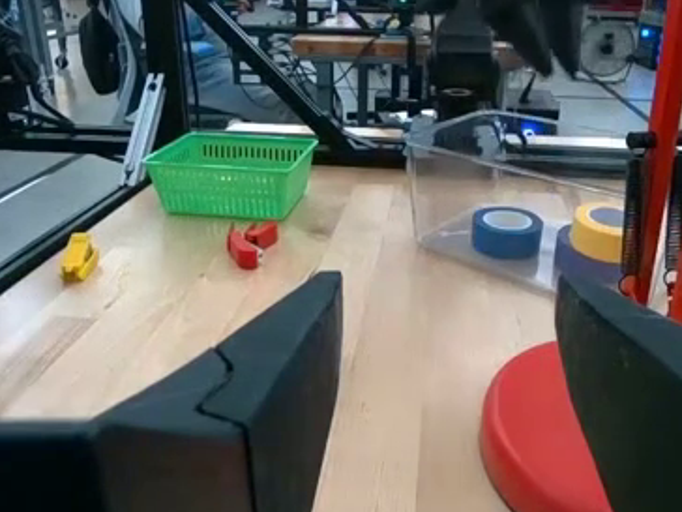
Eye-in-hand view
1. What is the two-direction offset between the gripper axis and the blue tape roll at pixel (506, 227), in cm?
right 8.0 and down 14.9
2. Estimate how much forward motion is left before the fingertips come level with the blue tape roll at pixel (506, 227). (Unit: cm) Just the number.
37.5
